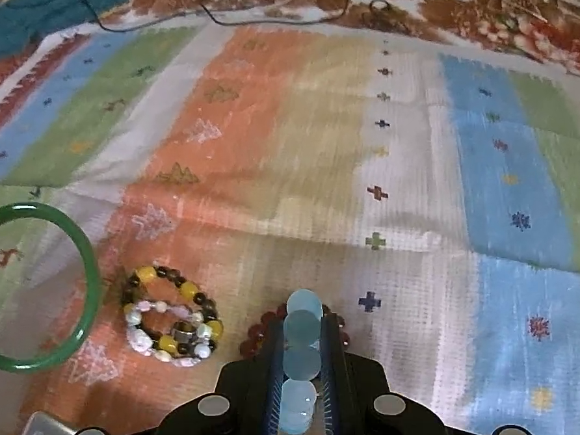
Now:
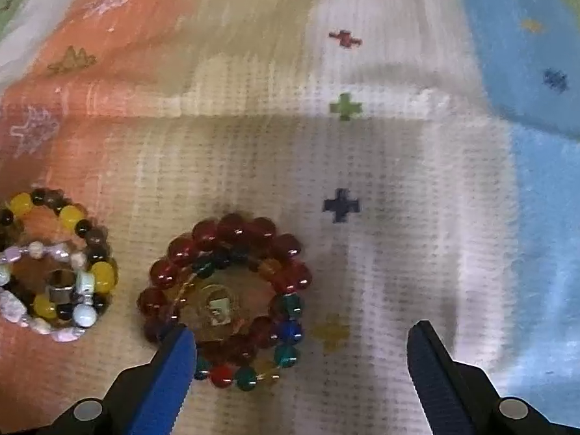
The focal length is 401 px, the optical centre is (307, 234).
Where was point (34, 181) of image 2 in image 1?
[155, 259]
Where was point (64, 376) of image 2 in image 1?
[177, 391]
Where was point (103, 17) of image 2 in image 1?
[202, 145]
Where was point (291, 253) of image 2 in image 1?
[339, 326]
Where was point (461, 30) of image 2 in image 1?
[457, 186]
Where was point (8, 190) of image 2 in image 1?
[132, 261]
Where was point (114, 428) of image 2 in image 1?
on the gripper
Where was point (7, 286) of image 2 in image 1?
[139, 326]
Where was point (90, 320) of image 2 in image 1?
[206, 354]
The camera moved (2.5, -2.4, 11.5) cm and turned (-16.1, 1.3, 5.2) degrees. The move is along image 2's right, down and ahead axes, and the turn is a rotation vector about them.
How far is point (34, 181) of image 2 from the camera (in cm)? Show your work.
In image 1: (155, 259)
Lens distortion: too large to triangulate
Depth ≈ 19.0 cm
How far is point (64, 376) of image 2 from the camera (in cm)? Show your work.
In image 1: (177, 391)
Lens distortion: too large to triangulate
Depth ≈ 15.2 cm
